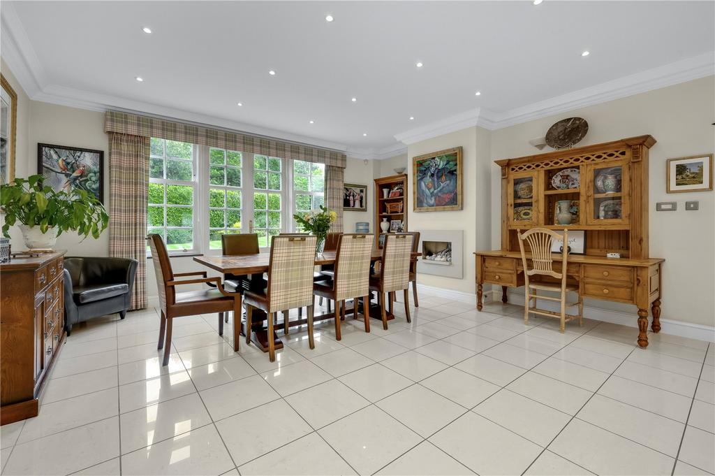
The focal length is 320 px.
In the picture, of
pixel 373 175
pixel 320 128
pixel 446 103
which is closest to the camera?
pixel 446 103

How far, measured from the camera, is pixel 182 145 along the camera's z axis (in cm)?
477

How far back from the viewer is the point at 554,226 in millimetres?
3820

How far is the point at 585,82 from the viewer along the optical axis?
3.58m

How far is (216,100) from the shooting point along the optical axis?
4062mm

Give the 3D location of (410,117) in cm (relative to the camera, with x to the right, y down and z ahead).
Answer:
(79, -178, 470)

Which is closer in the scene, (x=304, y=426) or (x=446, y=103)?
(x=304, y=426)

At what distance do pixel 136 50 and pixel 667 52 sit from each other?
490cm

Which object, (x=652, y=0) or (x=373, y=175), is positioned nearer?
(x=652, y=0)

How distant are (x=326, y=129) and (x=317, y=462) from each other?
4779mm

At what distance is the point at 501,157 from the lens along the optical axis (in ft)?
15.3

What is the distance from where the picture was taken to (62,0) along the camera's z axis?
2.29 meters

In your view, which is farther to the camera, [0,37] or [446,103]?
[446,103]

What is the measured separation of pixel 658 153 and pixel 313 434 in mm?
4220

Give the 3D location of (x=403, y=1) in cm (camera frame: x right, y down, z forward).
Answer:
(33, -169, 228)

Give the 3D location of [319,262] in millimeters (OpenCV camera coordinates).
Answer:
(-375, 241, 3139)

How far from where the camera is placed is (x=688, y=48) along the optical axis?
289cm

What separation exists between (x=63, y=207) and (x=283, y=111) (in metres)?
2.84

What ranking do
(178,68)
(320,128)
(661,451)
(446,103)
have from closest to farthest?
(661,451) → (178,68) → (446,103) → (320,128)

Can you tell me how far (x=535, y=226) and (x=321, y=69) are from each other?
3139mm

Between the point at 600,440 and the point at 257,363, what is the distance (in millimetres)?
2219

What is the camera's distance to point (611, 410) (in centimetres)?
187

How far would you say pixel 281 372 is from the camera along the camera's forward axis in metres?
2.36
